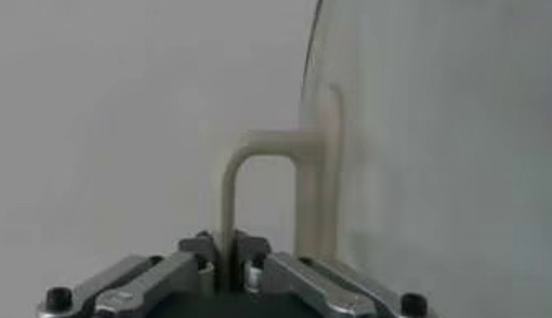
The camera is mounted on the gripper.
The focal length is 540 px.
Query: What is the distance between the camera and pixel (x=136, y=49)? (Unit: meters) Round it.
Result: Roughly 0.54 m
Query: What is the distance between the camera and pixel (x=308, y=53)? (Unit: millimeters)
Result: Roughly 555 mm
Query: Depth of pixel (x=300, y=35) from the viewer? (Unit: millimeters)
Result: Roughly 559 mm
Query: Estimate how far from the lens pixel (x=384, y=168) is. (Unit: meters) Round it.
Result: Roughly 0.53 m
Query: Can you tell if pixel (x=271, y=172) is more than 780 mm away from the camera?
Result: No
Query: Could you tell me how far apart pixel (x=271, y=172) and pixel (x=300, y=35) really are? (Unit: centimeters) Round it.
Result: Roughly 15 cm
